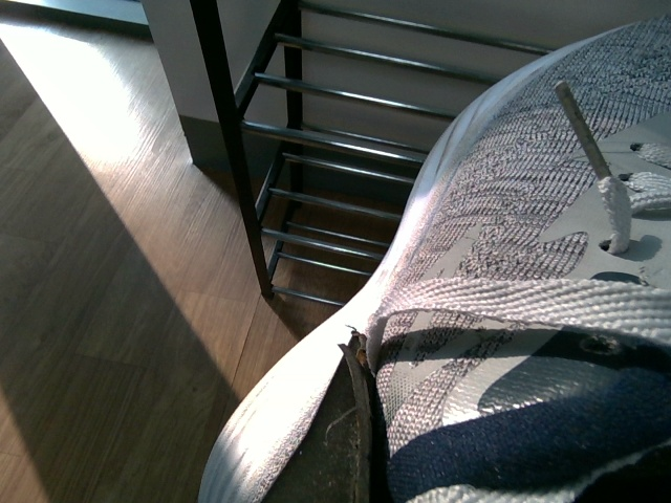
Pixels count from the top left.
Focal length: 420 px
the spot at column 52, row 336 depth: 24.9 inches
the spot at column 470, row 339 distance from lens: 2.9 inches
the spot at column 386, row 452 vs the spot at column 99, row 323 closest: the spot at column 386, row 452
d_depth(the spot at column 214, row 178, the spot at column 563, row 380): 28.7 inches
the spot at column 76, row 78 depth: 35.2 inches
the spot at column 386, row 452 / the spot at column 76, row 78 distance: 42.6 inches
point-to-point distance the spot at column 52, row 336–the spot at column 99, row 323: 2.7 inches
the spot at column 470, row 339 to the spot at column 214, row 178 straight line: 30.6 inches
